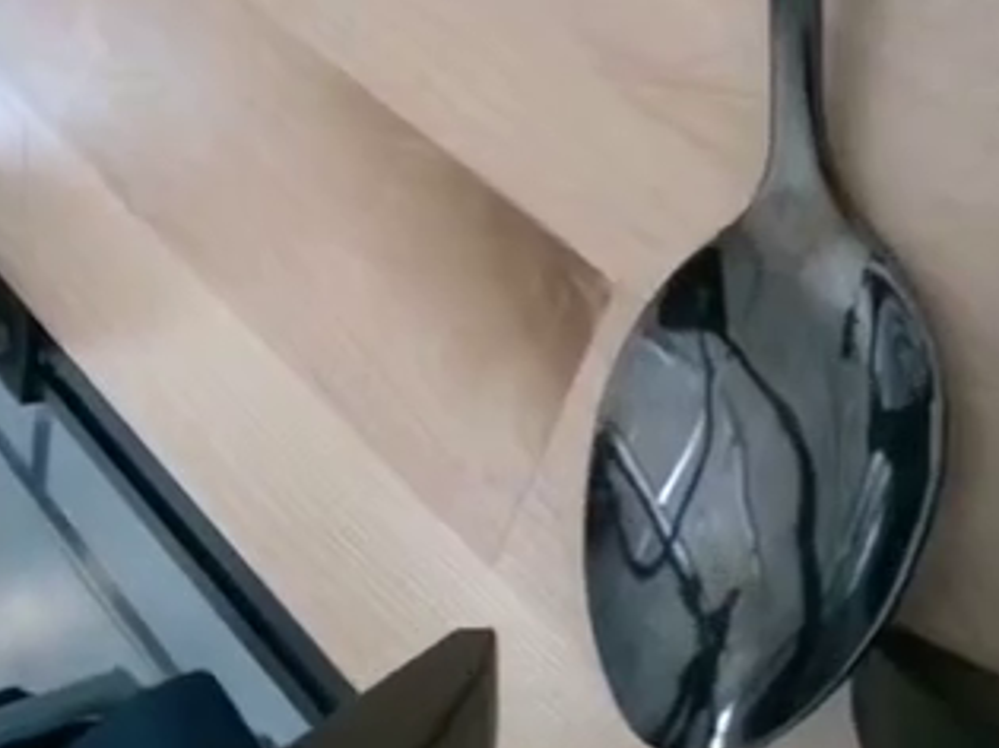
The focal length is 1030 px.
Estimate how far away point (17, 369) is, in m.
0.23
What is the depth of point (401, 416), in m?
0.15
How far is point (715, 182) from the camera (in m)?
0.10
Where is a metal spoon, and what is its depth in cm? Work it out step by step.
Pixel: (762, 502)
Edge pixels: (652, 303), (942, 405)
Size in pixels = √((942 − 652)² + (405 − 303)²) = 307 px
Physical size ≈ 3.1 cm
Depth = focal length × physical size ÷ size in pixels = 1030 × 3.1 ÷ 307 = 10.4 cm
